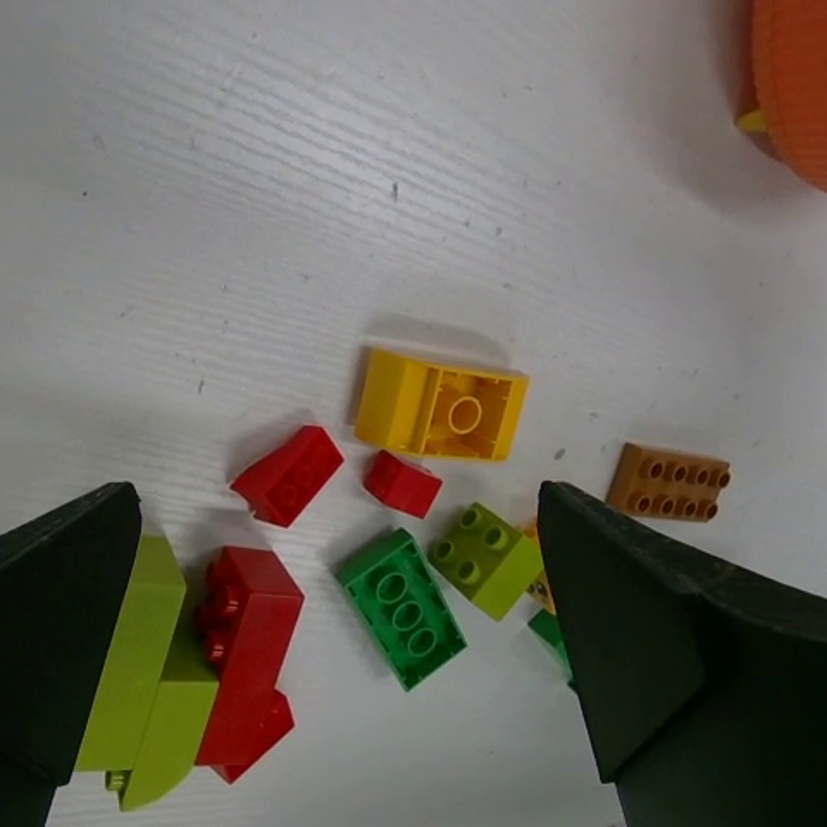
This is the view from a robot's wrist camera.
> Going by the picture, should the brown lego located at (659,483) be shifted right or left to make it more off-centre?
right
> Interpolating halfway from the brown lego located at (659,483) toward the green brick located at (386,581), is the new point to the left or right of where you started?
left
